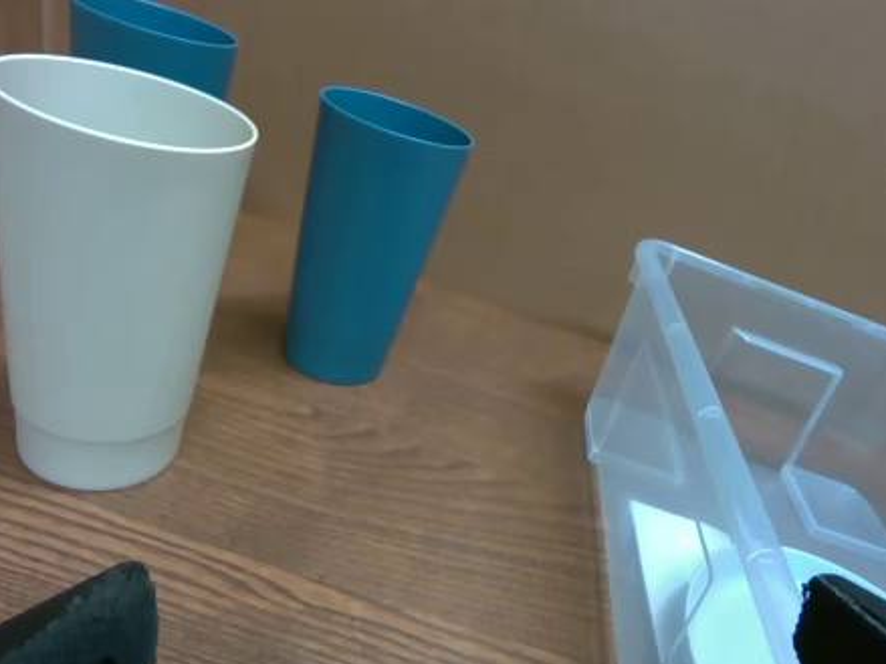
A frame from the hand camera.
Operator: Depth from the camera, the blue cup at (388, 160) as reference: is the container at (806, 443) closer or farther?
Robot: farther
Operator: In the wrist camera image, does the blue cup need to be moved right or left to be at the container at (806, 443)?
Robot: right
Operator: If the robot picked up the container at (806, 443) and carried it over to the blue cup, would it move up or down in the image?
Robot: up
Operator: Can you tell me if the blue cup is narrow enough for a gripper that opens to 5 centimetres?
Robot: No.
